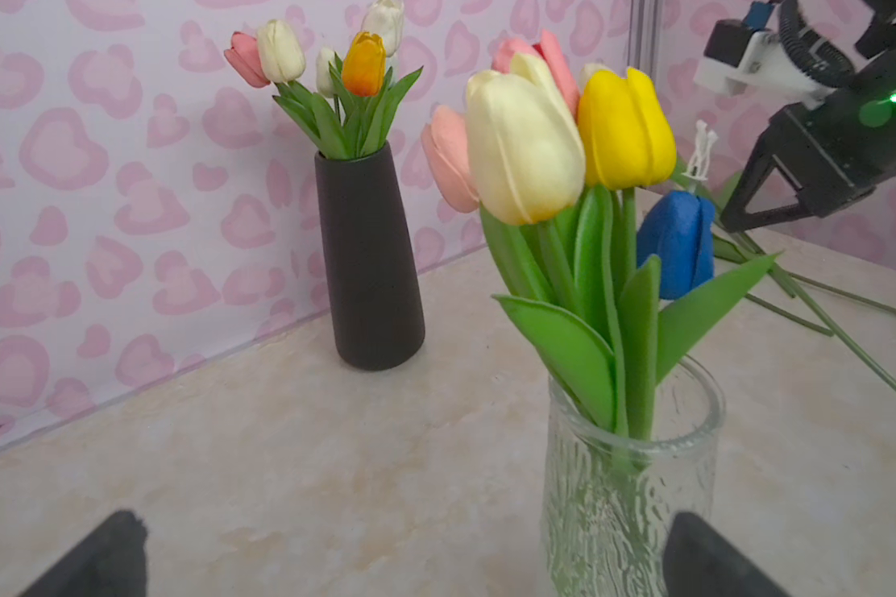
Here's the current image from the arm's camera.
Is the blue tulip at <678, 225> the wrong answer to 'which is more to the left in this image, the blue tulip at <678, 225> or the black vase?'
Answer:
Yes
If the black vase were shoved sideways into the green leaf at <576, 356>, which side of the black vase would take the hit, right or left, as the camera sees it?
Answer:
Right
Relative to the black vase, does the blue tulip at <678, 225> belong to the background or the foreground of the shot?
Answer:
The foreground
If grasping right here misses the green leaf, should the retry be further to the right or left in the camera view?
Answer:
Right
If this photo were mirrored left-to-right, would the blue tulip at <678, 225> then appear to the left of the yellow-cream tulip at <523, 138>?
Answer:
Yes
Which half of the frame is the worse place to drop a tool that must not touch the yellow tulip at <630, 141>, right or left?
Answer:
Right
